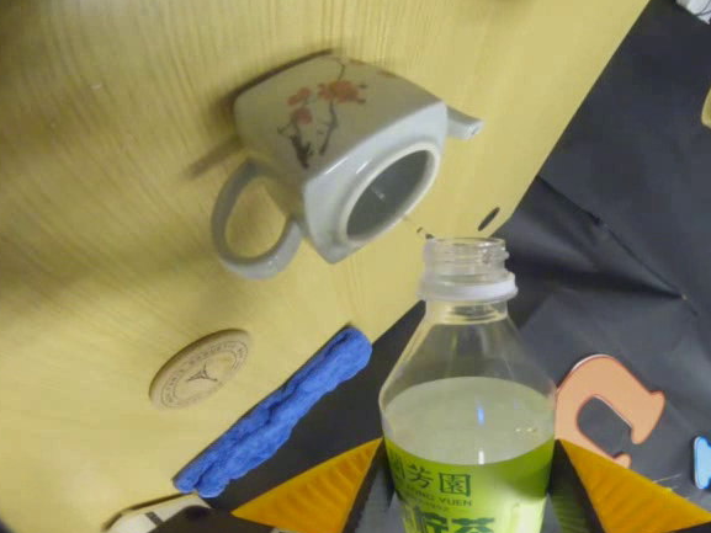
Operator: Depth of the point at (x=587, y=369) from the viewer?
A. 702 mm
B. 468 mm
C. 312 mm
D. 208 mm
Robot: A.
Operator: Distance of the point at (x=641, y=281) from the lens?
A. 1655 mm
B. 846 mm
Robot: B.
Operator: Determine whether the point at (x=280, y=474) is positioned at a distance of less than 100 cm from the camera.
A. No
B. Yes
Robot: B.
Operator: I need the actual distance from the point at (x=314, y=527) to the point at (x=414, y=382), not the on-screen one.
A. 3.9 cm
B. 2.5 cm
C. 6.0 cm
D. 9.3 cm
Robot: C.
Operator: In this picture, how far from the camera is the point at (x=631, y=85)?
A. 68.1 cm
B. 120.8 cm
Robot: A.
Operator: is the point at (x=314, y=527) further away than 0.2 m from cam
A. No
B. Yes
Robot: A.
